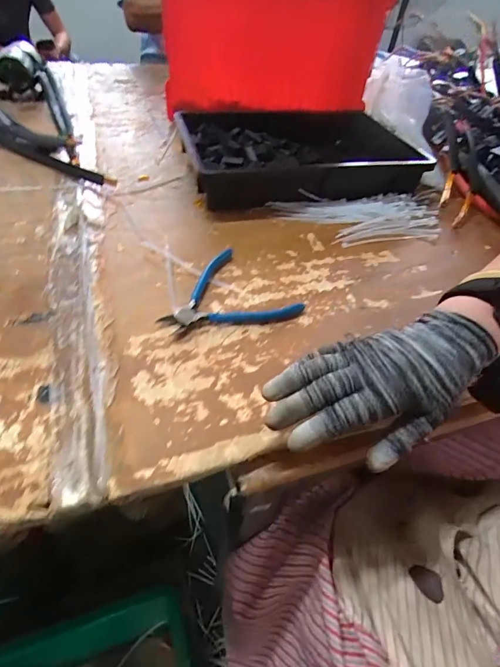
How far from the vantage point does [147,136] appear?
728 mm

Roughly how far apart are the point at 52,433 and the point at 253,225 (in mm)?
368

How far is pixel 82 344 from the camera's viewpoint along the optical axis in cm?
35.4

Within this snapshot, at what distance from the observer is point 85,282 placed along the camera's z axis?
424 mm

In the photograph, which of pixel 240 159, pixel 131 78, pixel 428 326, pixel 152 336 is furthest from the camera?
pixel 131 78

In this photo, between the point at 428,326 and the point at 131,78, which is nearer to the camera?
the point at 428,326

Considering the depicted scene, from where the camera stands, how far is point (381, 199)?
58.3 cm

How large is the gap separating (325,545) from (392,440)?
0.17 metres

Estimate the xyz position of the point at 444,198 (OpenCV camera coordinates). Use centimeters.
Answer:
(31.3, -21.7, 61.7)

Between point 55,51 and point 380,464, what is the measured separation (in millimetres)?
2075

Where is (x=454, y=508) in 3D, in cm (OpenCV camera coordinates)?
(22.1, 18.9, 41.5)

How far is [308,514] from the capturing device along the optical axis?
0.43 m

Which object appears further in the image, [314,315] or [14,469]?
[314,315]

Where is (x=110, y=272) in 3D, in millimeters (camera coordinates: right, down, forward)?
(-160, -70, 440)

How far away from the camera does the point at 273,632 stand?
42.0 centimetres

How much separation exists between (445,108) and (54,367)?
76.1 centimetres

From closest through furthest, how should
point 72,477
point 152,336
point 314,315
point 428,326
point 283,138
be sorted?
1. point 72,477
2. point 428,326
3. point 152,336
4. point 314,315
5. point 283,138

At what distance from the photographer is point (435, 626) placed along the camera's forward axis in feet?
1.05

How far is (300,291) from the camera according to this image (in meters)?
0.45

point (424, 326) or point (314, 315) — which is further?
point (314, 315)

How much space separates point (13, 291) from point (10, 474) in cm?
20.9

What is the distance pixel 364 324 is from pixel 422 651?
11.22 inches

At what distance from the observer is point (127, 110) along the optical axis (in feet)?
2.65
